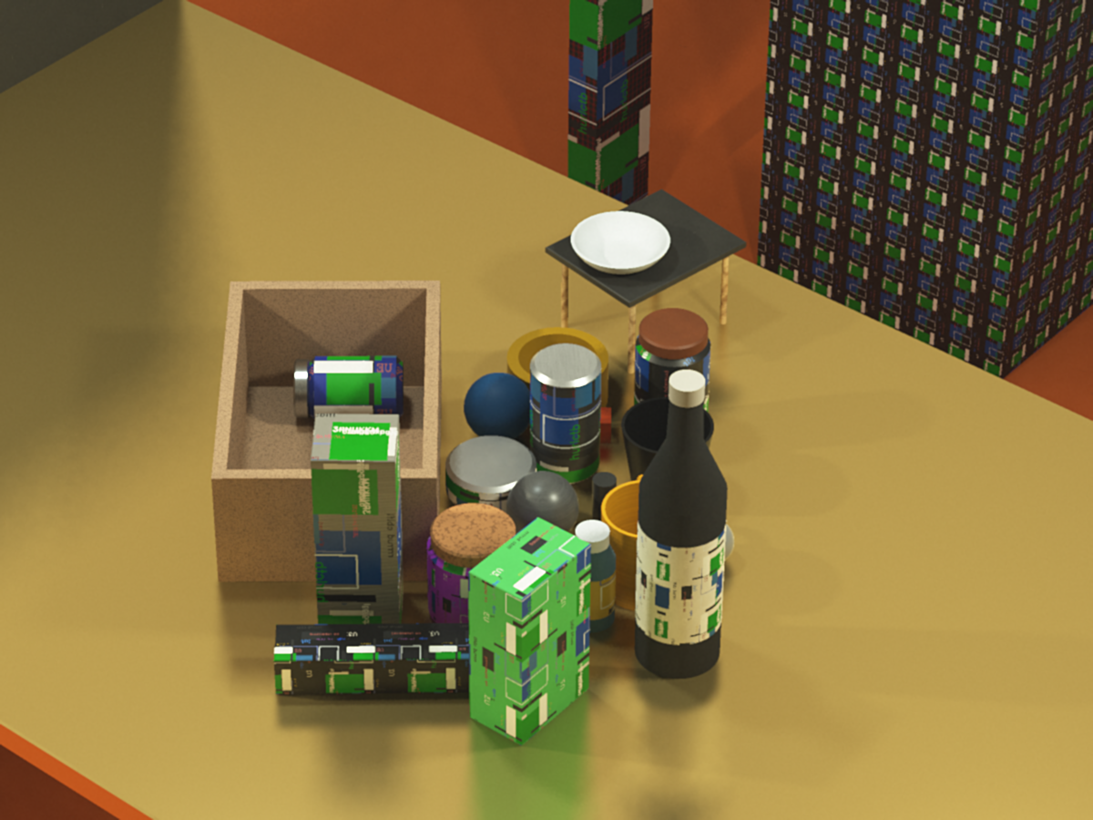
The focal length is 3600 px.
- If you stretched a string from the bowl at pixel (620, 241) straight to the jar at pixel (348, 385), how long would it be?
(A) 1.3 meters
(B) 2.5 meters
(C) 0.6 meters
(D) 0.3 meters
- (D)
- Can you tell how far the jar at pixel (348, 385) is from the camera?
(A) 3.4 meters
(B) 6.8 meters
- (A)
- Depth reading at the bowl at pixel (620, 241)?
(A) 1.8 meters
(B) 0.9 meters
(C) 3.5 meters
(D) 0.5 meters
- (C)
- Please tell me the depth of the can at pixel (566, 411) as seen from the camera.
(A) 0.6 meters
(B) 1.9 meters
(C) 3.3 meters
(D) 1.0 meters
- (C)
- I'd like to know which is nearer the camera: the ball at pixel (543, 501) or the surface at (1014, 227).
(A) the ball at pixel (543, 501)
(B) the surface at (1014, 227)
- (A)
